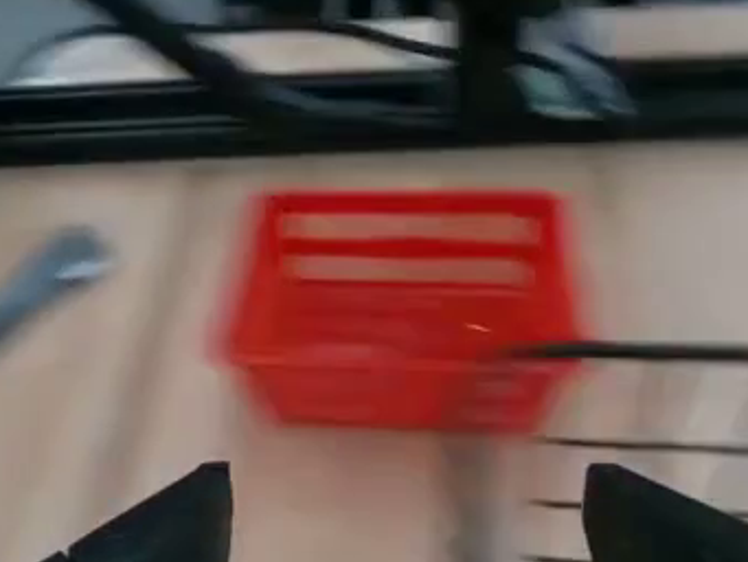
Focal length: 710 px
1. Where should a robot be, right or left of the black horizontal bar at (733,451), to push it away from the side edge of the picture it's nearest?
right
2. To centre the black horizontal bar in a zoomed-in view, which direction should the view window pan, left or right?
right
